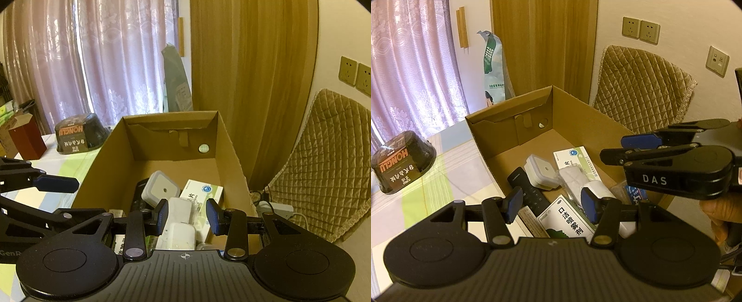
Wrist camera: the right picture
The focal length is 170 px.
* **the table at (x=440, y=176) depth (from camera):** 34.4 cm.
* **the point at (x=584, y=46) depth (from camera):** 67.2 cm.
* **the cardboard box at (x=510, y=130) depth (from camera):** 37.6 cm.
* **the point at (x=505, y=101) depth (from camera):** 33.0 cm.
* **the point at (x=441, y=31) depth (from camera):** 77.5 cm.
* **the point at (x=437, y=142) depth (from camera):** 42.9 cm.
